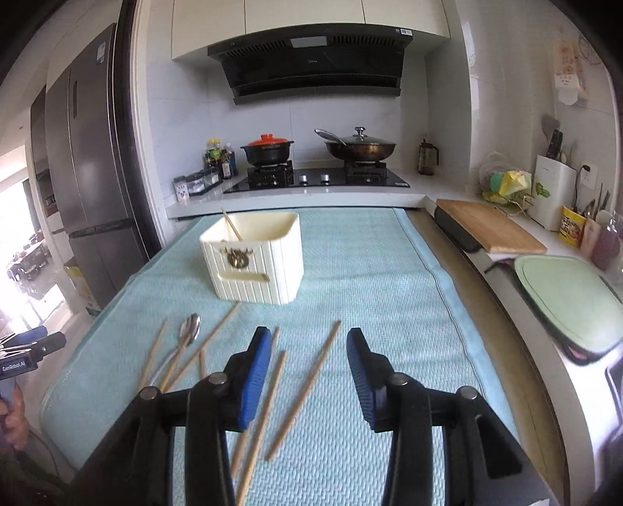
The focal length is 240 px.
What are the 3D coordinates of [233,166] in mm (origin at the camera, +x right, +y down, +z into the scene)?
(-429, -596, 1245)

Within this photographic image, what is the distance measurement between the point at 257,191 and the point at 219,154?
0.518 meters

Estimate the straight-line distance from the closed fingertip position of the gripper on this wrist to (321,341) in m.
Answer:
0.221

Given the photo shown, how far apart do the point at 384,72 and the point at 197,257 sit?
1165 mm

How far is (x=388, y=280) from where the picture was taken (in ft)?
1.436

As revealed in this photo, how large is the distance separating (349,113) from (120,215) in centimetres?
127.0

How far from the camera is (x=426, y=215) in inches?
28.91

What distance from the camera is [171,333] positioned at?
1.188 feet

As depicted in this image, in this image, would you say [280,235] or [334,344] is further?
[280,235]

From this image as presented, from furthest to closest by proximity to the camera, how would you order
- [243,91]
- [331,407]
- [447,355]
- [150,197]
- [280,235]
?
1. [243,91]
2. [150,197]
3. [280,235]
4. [447,355]
5. [331,407]

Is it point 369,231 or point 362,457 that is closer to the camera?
point 362,457

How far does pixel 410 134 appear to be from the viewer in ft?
3.604

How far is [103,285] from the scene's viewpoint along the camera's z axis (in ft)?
3.696

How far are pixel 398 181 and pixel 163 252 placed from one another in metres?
0.909

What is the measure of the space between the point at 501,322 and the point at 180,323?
580 mm

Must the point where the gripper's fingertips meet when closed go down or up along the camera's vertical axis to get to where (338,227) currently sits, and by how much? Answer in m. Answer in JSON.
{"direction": "up", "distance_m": 0.157}

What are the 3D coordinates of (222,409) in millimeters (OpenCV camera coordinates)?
(-26, 43, 62)

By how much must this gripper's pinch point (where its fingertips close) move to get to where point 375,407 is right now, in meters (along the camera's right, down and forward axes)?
(0.020, 0.006, -0.067)

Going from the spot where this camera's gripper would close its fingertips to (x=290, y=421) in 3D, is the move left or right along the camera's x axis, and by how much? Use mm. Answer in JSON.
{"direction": "left", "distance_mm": 21}

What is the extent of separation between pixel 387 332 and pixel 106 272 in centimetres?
149.3

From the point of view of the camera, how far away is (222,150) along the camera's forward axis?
3.805 feet

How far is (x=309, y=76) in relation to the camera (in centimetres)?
89.1

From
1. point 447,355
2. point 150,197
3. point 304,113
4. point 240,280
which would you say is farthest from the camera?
point 304,113

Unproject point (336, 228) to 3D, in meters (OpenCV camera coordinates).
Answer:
(0.082, -0.117, 0.675)

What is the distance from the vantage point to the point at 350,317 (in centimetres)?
37.6

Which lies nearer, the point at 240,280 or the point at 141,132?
the point at 240,280

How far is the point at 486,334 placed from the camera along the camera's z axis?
302 mm
